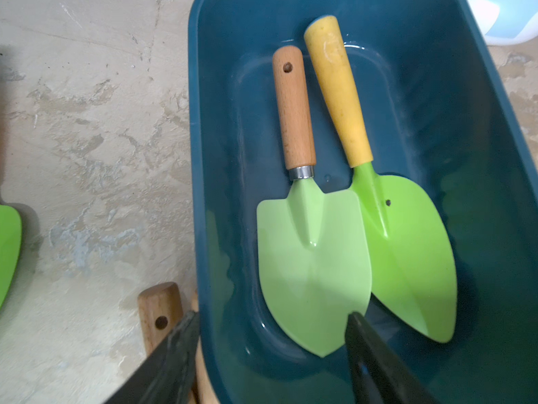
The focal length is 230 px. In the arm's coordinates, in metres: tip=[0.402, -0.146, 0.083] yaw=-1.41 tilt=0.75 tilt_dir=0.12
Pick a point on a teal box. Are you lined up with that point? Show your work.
Teal box: at (491, 153)
Spot straight below the gripper: (275, 302)
Gap right in the picture ≈ 0.118 m
Gap up in the picture ≈ 0.076 m
Picture right, in the arm's axes = (cos(yaw), sin(yaw)) = (cos(-1.41), sin(-1.41)) = (0.160, -0.987)
Picture up, in the arm's axes = (-sin(yaw), cos(yaw)) = (0.987, 0.160)
Move = gap right × picture right + gap up × picture up = 0.118 × (0.160, -0.987) + 0.076 × (0.987, 0.160) = (0.094, -0.104) m
Goal = tip + move = (0.402, -0.146) + (0.094, -0.104) = (0.496, -0.250) m
Distance to move = √(0.094² + (-0.104)²) = 0.140 m
Lined up (within 0.02 m)? 0.140 ≥ 0.02, so no
